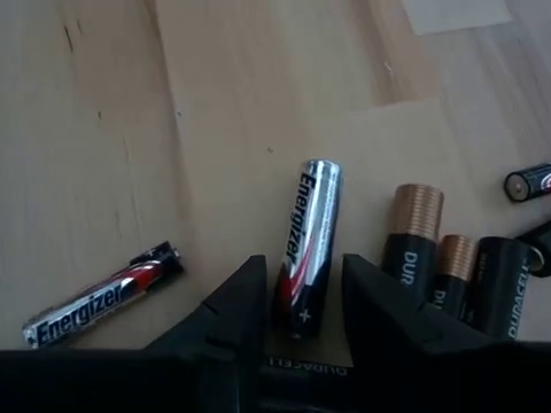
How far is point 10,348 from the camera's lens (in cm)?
9.9

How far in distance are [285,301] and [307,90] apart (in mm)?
73

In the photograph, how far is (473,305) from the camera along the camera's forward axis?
0.348ft

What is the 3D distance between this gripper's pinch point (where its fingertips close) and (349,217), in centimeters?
2.5

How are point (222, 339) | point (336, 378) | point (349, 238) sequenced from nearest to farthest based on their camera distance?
point (222, 339) < point (336, 378) < point (349, 238)

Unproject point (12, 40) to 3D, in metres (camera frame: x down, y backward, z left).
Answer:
(-0.057, -0.125, 0.091)

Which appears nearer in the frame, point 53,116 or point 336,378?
point 336,378

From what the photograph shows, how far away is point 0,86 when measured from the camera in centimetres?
12.0

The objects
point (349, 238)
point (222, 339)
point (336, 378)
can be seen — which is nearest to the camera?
point (222, 339)

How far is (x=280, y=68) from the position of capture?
0.132 meters

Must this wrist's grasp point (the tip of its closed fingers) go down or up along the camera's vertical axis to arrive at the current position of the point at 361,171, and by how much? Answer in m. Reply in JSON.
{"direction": "up", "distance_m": 0.031}

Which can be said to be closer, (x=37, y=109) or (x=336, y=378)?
(x=336, y=378)

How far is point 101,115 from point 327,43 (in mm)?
83

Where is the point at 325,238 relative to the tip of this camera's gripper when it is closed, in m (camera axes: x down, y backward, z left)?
(-0.011, 0.006, -0.007)

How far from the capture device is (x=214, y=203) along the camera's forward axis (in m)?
0.116

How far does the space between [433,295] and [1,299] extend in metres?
0.121

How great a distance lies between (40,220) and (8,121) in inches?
1.43

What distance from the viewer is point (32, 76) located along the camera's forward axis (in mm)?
122

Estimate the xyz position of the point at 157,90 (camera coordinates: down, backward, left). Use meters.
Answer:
(-0.039, -0.125, 0.040)

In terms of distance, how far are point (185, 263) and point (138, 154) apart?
0.126 feet

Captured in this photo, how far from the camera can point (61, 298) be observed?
104 millimetres

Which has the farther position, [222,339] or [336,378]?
[336,378]

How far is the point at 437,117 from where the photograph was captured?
0.133 metres

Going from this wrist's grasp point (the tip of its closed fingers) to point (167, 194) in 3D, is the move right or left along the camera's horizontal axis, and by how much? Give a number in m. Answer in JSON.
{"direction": "left", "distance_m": 0.040}

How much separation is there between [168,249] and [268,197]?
0.034 metres

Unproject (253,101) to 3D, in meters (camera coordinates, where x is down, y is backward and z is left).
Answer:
(-0.036, -0.127, 0.008)

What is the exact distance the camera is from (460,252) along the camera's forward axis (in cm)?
10.8
